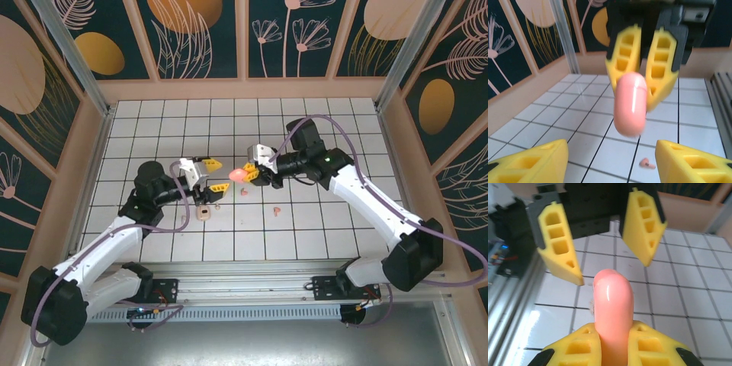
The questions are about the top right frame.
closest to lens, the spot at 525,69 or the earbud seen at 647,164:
the earbud seen at 647,164
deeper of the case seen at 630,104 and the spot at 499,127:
the spot at 499,127
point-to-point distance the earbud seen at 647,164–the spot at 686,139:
13.0 cm
